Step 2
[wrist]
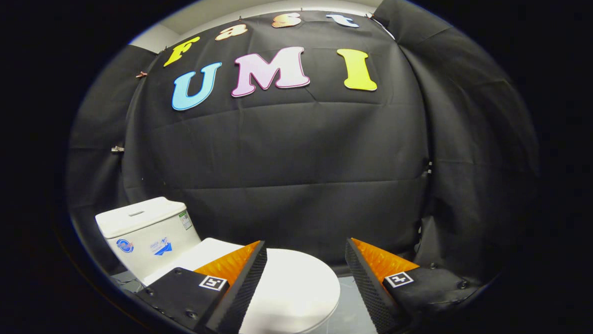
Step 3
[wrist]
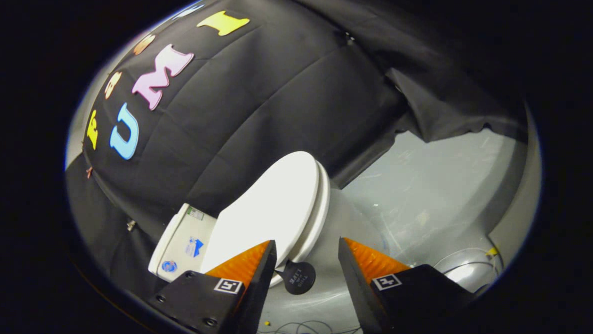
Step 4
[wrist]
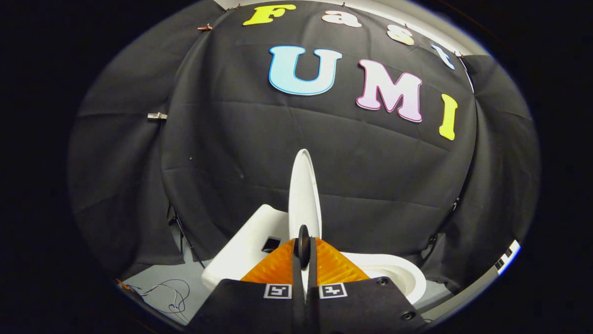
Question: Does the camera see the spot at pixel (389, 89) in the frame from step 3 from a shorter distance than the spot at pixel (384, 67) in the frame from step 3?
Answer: no

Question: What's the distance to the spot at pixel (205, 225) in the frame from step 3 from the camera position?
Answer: 52.4 cm

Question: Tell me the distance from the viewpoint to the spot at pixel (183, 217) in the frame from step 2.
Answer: 46.1 cm

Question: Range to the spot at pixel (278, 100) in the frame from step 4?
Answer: 63.6 cm

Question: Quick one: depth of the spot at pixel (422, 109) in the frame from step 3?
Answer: 60.5 cm

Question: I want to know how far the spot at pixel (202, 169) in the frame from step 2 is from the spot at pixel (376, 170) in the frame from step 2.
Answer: 79.2 cm

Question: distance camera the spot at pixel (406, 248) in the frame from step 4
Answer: 80.0 cm

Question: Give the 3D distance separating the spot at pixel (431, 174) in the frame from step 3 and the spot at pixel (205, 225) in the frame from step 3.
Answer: 92.1 cm

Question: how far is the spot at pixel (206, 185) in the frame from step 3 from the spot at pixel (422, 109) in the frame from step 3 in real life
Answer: 119.1 cm

